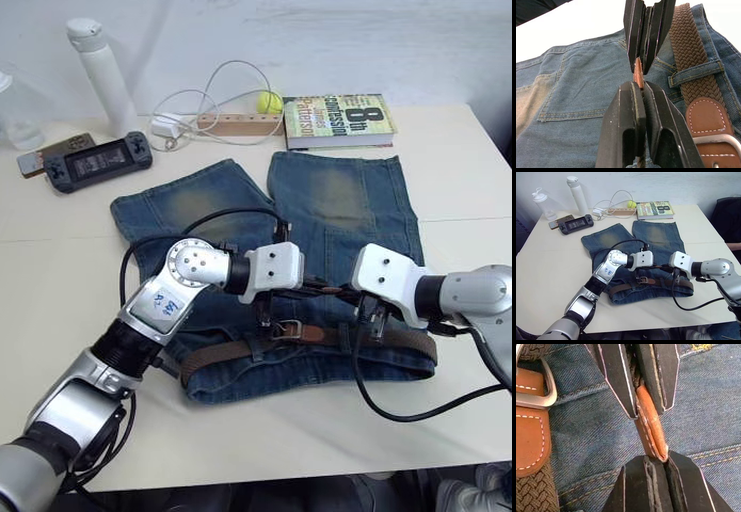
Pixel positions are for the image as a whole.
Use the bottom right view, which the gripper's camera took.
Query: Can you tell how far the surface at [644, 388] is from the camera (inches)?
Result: roughly 3.5 inches
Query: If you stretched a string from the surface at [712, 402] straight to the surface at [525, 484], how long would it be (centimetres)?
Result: roughly 13.2 centimetres
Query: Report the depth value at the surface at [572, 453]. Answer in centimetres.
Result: roughly 15.1 centimetres
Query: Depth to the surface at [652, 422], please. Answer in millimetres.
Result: roughly 88 millimetres
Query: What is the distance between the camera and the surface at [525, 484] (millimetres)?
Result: roughly 129 millimetres
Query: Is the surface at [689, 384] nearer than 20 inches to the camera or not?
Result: yes
